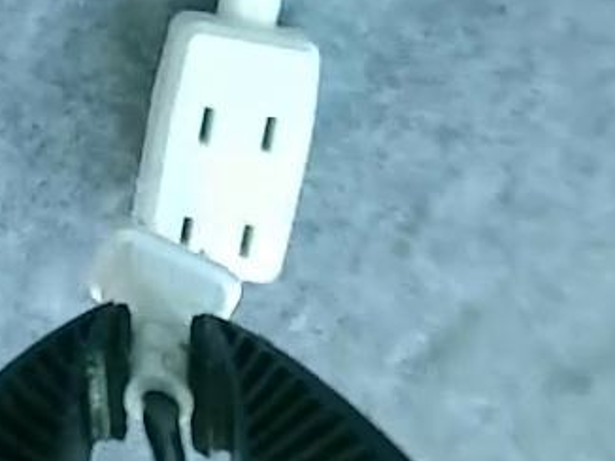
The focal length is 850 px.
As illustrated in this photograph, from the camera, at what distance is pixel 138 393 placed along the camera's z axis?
0.12 metres

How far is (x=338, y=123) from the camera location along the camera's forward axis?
17.7 cm

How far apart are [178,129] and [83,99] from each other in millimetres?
23

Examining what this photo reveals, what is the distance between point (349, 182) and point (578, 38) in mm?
55

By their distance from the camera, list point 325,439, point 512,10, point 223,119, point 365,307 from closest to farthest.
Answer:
point 325,439 → point 223,119 → point 512,10 → point 365,307

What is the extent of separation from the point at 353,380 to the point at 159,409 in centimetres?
9.2

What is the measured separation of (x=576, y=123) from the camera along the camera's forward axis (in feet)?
0.62

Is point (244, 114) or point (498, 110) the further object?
point (498, 110)

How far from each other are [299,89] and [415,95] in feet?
0.11

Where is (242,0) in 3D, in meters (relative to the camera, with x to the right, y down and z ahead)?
(-0.012, -0.042, 0.152)

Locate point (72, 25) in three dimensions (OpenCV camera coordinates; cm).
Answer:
(-4.4, -3.9, 15.5)

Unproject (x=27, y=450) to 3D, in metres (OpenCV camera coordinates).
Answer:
(-0.031, 0.025, 0.095)

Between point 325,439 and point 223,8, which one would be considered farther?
point 223,8

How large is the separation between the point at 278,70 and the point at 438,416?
4.11 inches

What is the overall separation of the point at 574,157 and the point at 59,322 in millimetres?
118

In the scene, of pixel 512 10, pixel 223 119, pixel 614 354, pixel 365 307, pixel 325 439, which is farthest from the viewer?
pixel 614 354

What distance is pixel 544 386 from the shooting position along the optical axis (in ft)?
0.72

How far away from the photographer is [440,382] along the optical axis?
21.2cm

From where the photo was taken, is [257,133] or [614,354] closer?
[257,133]

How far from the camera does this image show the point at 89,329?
11.9cm

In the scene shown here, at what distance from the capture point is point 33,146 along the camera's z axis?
6.38 inches

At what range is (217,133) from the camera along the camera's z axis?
154 millimetres

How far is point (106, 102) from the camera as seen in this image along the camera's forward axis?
0.534 feet
